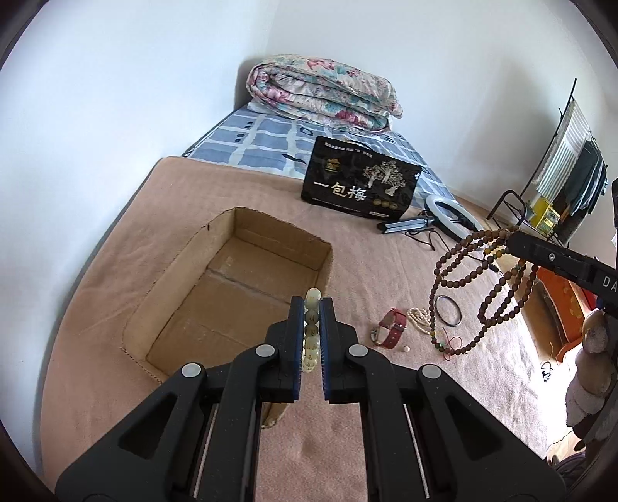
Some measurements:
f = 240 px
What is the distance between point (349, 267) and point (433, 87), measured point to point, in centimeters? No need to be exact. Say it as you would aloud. One hundred sixty centimetres
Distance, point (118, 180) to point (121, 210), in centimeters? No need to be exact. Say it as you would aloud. Six centimetres
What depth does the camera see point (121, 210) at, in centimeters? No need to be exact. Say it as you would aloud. Thirty-five centimetres
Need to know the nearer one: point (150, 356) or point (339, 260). Point (150, 356)
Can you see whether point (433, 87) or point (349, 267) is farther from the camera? Point (433, 87)
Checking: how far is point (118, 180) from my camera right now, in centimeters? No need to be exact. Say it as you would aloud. Thirty-two centimetres
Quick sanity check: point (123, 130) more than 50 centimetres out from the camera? No
